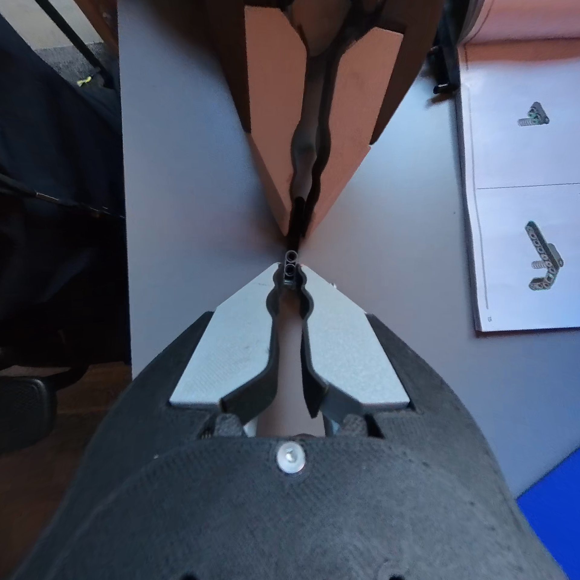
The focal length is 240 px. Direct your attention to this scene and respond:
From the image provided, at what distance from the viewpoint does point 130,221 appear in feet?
0.567

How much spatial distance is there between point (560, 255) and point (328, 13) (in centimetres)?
20.0

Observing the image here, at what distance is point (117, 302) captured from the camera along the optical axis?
32.9 cm

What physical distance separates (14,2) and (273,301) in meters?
1.900

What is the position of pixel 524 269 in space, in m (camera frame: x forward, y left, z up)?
(0.163, -0.157, 0.014)

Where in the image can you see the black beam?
(298, 219)

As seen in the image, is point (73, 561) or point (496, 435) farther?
point (496, 435)

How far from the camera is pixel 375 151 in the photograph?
171 mm

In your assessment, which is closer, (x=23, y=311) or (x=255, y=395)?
(x=255, y=395)

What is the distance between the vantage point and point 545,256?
16.3 centimetres

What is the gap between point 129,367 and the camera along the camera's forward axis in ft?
3.051

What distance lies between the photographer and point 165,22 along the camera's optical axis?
179 millimetres

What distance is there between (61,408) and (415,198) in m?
1.323

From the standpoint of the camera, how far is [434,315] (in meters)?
0.165

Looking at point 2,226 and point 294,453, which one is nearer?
point 294,453

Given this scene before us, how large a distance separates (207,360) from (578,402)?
0.777 ft

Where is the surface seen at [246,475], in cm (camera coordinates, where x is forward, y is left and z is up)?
(4.7, 0.8, -3.6)

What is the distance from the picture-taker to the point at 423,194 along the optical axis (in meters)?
0.169
